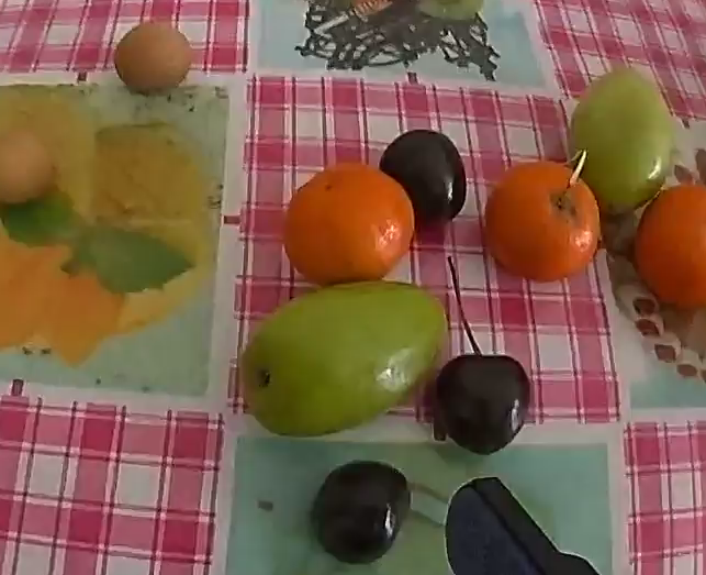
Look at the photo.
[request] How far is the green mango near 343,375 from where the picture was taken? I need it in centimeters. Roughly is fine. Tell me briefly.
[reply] 16 cm or so.
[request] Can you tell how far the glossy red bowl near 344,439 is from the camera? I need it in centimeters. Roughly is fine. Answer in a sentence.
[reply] The camera can't see the glossy red bowl from here.
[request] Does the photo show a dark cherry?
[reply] Yes.
